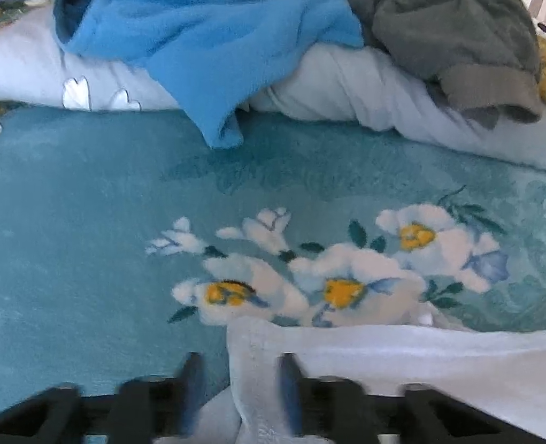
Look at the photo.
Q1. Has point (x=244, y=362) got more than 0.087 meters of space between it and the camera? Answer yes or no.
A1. yes

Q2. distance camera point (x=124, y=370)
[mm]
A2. 175 millimeters

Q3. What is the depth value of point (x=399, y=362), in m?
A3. 0.179 meters

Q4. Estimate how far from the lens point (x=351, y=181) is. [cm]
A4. 29.1 centimeters

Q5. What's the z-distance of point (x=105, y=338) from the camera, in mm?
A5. 185 millimeters

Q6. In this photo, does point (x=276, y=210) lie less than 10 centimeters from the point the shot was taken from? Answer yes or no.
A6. no

